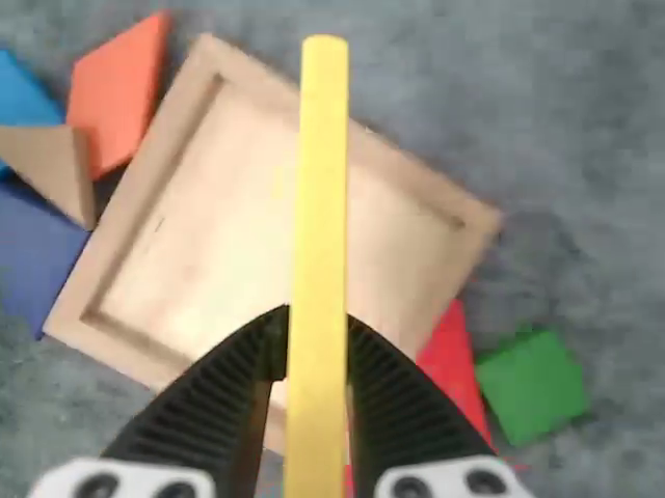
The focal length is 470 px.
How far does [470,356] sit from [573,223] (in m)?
0.07

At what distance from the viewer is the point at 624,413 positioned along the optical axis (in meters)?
0.20

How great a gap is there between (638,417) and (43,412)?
0.24 meters

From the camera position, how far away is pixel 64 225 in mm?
171

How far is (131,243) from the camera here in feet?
0.58

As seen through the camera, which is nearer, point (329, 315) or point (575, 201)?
point (329, 315)

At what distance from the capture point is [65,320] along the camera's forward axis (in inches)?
6.83

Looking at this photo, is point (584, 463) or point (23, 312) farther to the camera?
point (584, 463)

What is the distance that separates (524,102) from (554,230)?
0.05 metres

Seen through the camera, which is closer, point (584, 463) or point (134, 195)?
point (134, 195)

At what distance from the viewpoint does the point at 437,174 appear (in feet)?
0.57

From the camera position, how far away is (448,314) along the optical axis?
7.16 inches

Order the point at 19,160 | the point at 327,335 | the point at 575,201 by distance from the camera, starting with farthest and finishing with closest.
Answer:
the point at 575,201
the point at 19,160
the point at 327,335

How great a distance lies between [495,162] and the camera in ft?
0.60

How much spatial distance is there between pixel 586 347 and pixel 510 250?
0.170 ft

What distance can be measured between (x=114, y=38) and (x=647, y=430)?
0.26 metres

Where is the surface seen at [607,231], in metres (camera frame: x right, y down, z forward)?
(0.106, -0.007, 0.189)

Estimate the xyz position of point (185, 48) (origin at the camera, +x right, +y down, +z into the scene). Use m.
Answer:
(-0.058, -0.074, 0.173)

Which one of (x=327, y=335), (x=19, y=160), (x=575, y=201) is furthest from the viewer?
(x=575, y=201)

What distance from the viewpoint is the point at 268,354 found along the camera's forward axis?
0.11 metres

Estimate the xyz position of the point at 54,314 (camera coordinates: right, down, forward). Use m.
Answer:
(-0.106, 0.024, 0.173)

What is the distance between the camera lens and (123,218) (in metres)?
0.17

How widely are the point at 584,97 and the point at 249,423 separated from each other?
0.567ft
